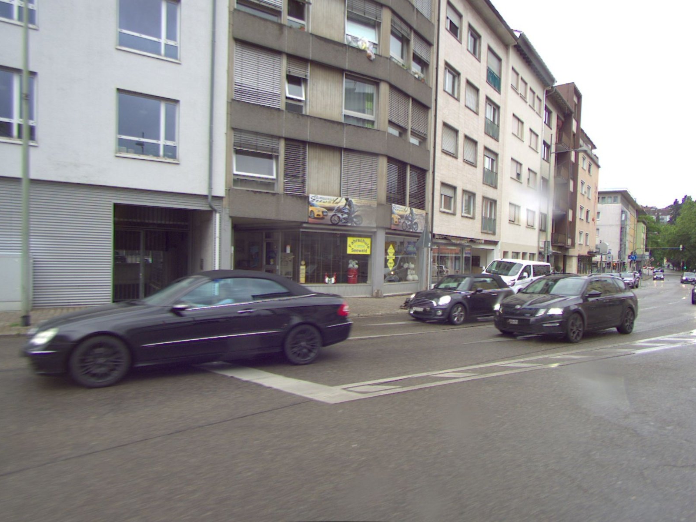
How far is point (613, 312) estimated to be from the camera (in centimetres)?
1043

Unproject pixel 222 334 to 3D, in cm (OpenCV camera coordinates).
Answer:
(-173, 98, 587)

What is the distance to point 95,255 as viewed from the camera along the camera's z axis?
41.1ft

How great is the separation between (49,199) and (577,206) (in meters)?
53.8

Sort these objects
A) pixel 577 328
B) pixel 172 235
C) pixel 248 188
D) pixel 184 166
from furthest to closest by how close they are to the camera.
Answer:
pixel 172 235 → pixel 248 188 → pixel 184 166 → pixel 577 328

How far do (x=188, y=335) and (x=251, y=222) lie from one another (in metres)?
12.9

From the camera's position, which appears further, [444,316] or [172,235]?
[172,235]

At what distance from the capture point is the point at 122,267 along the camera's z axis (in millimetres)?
15801

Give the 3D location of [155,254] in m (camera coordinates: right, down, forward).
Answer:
(-7.41, -0.24, 16.35)

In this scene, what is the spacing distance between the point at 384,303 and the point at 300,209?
448 centimetres

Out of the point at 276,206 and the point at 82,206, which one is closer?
the point at 82,206

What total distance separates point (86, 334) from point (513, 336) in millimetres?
8078

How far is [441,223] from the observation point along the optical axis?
72.7 ft

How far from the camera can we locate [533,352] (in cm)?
761

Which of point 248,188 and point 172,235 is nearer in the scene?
point 248,188

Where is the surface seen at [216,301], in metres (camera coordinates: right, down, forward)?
(-1.83, 0.54, 5.93)

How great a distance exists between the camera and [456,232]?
23615 millimetres

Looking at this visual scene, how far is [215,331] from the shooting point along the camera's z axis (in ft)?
18.9

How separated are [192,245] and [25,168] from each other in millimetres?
7482

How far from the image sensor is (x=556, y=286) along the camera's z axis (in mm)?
11577

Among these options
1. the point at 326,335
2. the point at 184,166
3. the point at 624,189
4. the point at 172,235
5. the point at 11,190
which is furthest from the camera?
the point at 624,189

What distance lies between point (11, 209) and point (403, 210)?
1363 centimetres

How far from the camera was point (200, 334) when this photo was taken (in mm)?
5643
